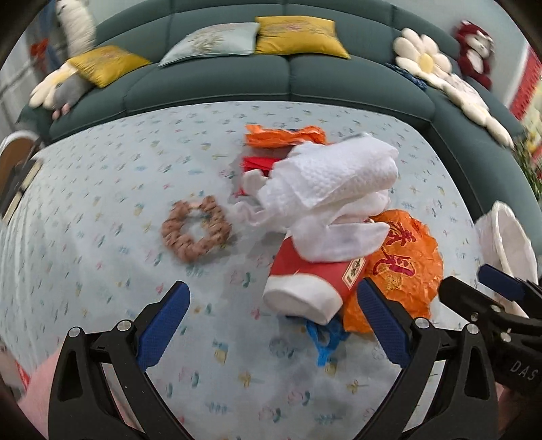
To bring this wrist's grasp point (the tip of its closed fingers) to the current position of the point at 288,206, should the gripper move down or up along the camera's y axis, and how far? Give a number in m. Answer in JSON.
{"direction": "up", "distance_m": 0.043}

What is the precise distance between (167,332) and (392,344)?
104 mm

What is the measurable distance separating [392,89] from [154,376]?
1.046m

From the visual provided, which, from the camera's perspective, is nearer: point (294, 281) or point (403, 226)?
point (294, 281)

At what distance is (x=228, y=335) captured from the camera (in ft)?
0.521

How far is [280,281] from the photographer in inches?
5.18

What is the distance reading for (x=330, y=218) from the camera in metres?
0.129

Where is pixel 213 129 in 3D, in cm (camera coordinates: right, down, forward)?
(-9.7, -15.0, 31.4)

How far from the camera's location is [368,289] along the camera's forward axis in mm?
97

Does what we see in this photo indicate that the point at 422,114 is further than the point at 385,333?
Yes

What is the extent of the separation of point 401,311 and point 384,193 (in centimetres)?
9.7

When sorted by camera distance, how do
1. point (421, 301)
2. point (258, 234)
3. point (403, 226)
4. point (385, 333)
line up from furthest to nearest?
point (258, 234) → point (403, 226) → point (421, 301) → point (385, 333)

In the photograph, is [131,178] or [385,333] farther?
[131,178]

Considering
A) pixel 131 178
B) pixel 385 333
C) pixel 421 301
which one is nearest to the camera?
pixel 385 333

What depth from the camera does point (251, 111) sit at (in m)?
0.344

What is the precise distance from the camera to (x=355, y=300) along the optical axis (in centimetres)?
13.1

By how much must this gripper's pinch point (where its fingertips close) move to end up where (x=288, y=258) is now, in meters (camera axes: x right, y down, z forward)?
(0.012, -0.007, 0.019)

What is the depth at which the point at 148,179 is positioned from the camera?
0.252 metres

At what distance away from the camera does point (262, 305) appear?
17.5cm

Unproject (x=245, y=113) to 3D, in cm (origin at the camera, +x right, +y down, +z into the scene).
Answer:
(-4.8, -19.2, 34.1)

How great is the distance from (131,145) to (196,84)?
49.2 centimetres

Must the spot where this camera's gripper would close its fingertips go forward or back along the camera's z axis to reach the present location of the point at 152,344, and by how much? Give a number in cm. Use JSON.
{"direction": "back", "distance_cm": 6.4}

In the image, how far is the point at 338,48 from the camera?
2.181ft

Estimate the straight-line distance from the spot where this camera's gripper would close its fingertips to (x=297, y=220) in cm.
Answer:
3.8

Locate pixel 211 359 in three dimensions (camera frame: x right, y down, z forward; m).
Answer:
(-0.052, 0.121, 0.145)

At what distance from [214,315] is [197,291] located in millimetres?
28

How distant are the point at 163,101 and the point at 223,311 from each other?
814mm
